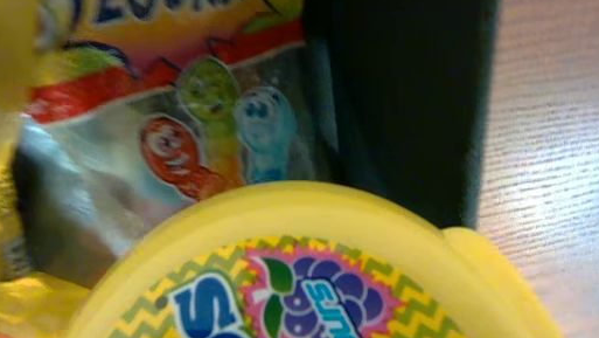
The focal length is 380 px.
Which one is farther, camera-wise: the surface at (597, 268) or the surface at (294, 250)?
the surface at (597, 268)

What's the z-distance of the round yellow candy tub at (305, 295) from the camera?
about 6.1 cm

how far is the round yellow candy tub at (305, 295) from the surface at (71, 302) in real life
about 7.0 cm

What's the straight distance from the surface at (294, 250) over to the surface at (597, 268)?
about 26.8 cm

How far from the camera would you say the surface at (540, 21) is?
about 14.9 cm

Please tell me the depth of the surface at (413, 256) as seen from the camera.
about 6.2 cm

